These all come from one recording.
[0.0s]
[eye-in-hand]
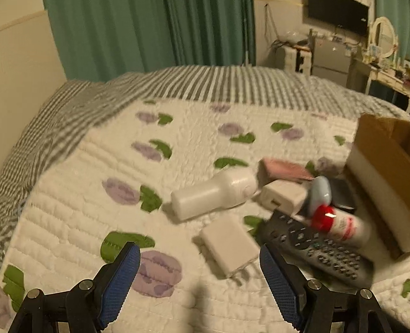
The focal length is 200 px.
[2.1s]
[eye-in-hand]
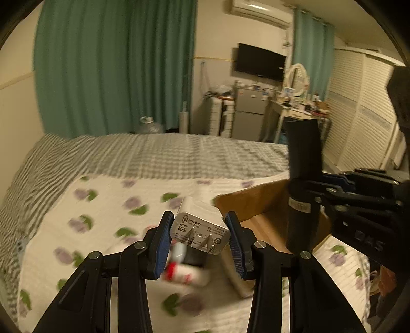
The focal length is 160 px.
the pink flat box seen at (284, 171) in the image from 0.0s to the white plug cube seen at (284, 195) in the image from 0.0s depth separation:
1.7 in
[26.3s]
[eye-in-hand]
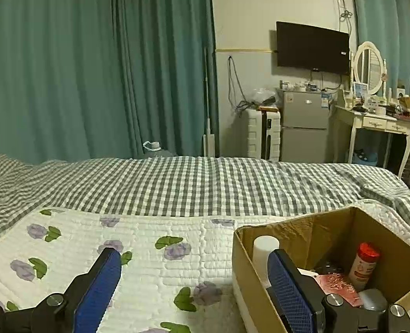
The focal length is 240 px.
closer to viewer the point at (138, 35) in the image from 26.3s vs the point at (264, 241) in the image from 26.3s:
the point at (264, 241) in the image from 26.3s
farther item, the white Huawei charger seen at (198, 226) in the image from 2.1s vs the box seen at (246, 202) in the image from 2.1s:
the box
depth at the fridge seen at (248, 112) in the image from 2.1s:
70.4 in
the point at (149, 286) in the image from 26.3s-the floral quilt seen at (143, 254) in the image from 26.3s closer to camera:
the point at (149, 286) in the image from 26.3s
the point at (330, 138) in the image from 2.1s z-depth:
70.0 in
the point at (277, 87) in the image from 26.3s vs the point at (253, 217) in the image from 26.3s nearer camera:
the point at (253, 217) in the image from 26.3s
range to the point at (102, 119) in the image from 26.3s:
71.9 in
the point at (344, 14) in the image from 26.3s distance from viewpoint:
67.7 in
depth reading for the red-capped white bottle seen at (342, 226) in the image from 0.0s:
6.8 in
